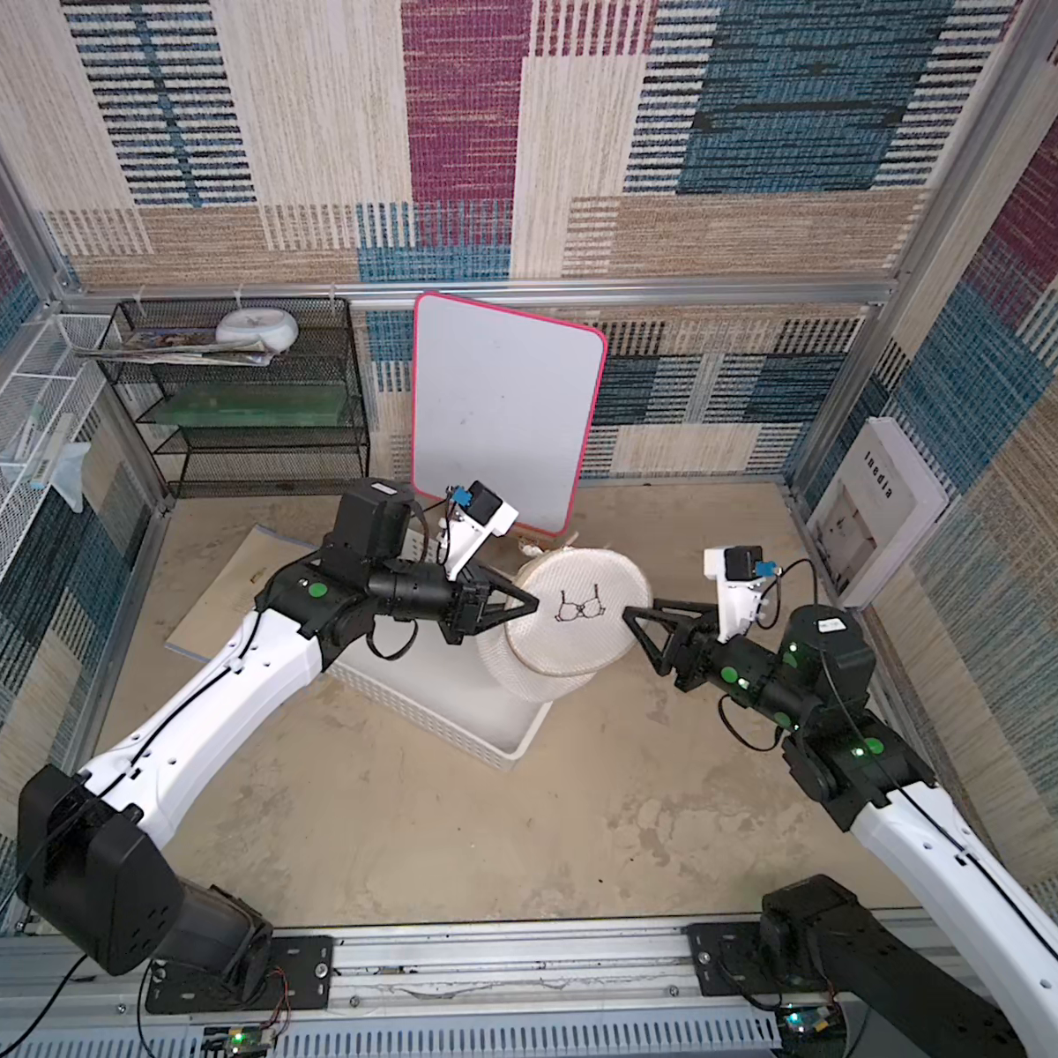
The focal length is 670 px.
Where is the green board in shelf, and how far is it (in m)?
(185, 406), 1.005 m
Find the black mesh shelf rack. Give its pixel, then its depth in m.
(233, 404), 1.014 m
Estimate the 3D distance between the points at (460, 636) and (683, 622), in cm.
21.6
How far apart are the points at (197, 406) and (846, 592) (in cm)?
105.6
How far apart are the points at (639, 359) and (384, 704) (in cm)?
67.3
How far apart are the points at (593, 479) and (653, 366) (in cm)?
25.4
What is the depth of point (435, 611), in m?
0.64
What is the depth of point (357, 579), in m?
0.59
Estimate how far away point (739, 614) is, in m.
0.65
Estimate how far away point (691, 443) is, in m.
1.21
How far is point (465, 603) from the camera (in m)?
0.62
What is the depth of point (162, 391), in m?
1.07
